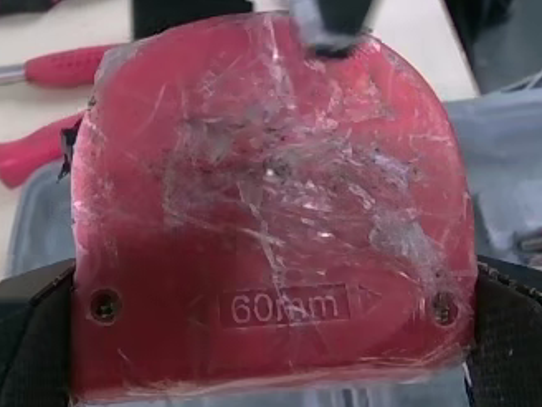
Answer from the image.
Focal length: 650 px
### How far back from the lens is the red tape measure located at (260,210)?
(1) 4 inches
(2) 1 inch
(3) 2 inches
1

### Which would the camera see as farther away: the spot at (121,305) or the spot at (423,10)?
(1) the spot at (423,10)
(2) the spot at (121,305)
1

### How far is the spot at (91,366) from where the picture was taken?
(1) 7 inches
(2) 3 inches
2

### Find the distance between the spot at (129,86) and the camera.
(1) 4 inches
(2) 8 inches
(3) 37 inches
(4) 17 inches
1

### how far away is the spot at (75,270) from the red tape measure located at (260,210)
1 inch

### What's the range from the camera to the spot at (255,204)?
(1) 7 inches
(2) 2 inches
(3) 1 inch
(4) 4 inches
4

